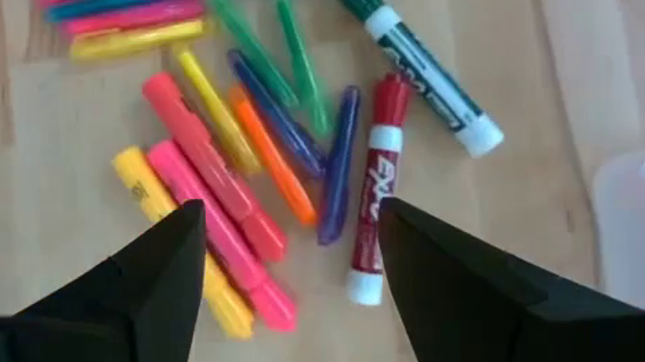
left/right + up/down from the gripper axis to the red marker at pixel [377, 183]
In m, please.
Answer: right: 0.052 m / down: 0.045 m
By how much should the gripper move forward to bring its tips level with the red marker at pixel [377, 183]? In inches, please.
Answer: about 4.6 in
